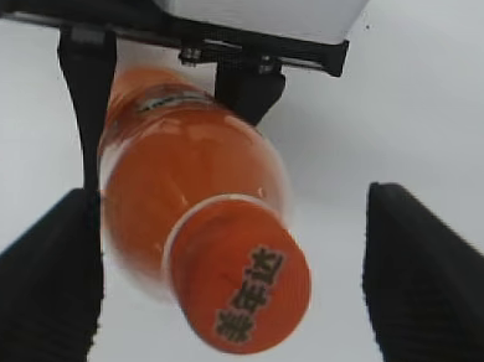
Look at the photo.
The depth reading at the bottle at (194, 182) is 0.16 metres.
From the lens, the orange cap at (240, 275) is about 0.13 metres away.
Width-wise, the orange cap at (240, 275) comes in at 0.03 metres.
